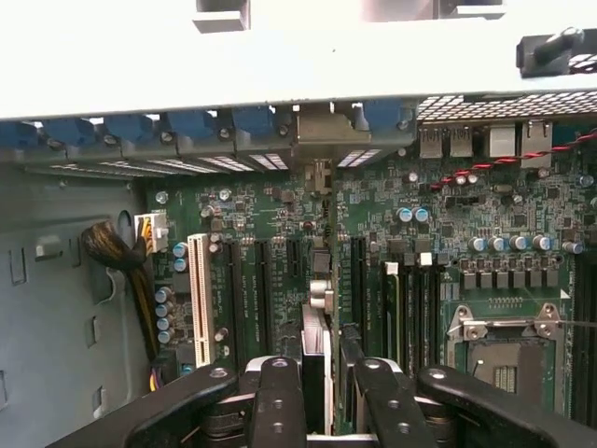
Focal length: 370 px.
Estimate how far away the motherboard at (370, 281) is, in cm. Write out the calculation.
True size ≈ 27.3 cm
Endpoints: (155, 298), (577, 265)
Apparent size = sqrt((577 - 155)^2 + (298 - 265)^2) = 423 px
Distance = focal length * true size / apparent size = 370 * 27.3 / 423 = 23.9 cm
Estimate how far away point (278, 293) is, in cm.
24.2
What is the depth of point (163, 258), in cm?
24.3
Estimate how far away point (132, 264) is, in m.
0.186
